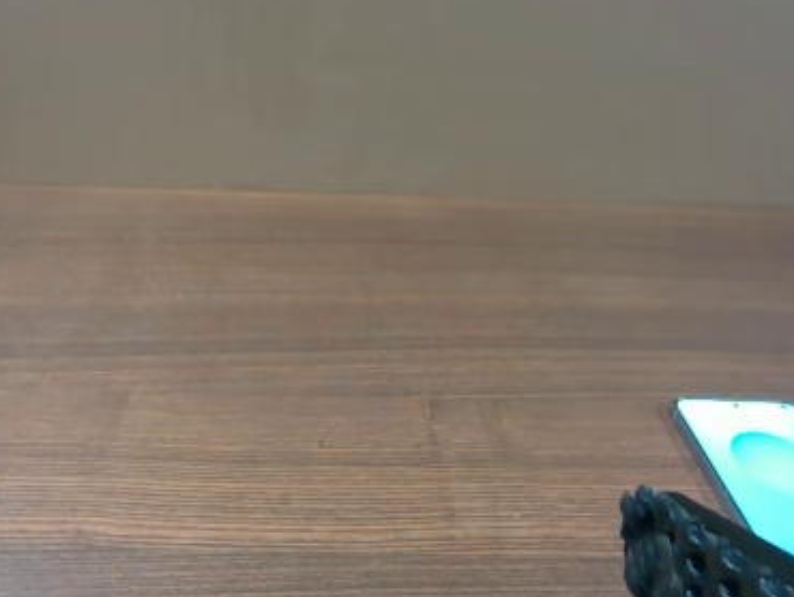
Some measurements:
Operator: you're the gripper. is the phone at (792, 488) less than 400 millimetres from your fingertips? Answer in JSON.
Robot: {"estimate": true}
